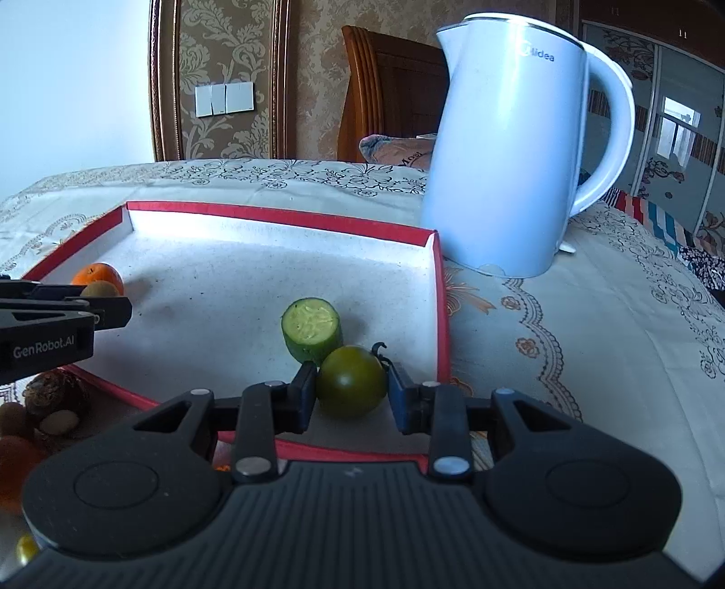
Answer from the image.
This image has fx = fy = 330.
(1) I'd like to know how much farther pixel (x=321, y=123) is than pixel (x=475, y=91) from where the camera is. (in inches)
Solution: Approximately 33.7 inches.
(2) Roughly how far is pixel (x=480, y=70) from pixel (x=321, y=123) in the actual scene, in inches?
Solution: Just about 38.5 inches.
(3) Between pixel (x=156, y=422) and pixel (x=475, y=413), what's the distance, in inches?
Solution: approx 3.4 inches
(4) Which one is more in the foreground, pixel (x=470, y=178) or pixel (x=156, y=422)?
Solution: The closer one is pixel (x=156, y=422).
